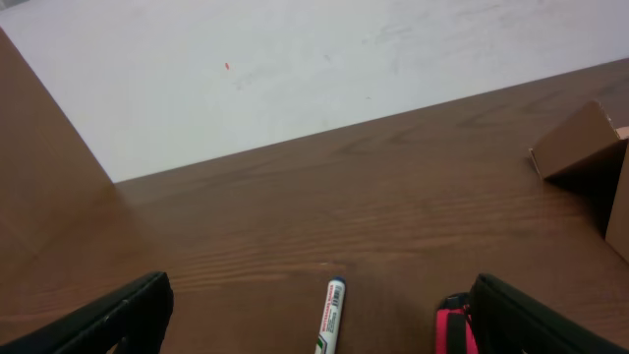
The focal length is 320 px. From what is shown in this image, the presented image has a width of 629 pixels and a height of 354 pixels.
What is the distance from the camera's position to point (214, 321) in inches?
12.39

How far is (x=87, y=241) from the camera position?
528 millimetres

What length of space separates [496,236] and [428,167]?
0.478ft

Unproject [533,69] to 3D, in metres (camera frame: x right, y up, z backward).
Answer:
(0.368, 0.184, -0.538)

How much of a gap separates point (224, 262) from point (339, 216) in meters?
0.15

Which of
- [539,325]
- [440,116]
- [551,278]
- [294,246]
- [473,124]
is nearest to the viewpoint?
[539,325]

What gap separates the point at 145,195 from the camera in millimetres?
617

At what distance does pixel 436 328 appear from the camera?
247mm

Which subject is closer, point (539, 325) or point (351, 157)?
point (539, 325)

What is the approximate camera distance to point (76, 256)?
49.9 cm

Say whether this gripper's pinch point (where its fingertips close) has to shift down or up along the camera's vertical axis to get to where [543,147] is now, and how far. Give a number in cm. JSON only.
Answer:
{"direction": "up", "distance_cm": 6.5}

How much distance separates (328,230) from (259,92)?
32.2 cm

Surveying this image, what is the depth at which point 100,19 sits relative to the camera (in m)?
0.54

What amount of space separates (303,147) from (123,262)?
1.099ft

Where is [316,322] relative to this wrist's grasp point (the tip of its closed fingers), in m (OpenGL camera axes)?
(0.001, -0.094, -0.186)

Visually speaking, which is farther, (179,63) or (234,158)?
(234,158)

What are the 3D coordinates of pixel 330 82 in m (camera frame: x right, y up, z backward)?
(0.024, 0.169, -0.567)

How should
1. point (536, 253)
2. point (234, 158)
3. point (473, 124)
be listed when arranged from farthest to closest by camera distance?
point (234, 158), point (473, 124), point (536, 253)

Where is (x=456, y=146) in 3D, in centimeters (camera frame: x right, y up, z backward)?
(19.9, 4.5, -45.3)

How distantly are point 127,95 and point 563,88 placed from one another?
2.502ft

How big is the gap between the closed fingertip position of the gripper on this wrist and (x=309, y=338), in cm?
20.3

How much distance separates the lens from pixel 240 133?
0.63 meters

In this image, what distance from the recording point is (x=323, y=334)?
25.2cm

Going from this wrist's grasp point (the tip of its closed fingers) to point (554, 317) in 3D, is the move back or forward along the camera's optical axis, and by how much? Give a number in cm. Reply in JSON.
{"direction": "back", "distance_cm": 2.7}

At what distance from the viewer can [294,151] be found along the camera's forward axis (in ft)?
1.93

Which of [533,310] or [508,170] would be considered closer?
[533,310]

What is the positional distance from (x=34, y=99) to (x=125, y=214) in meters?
0.28
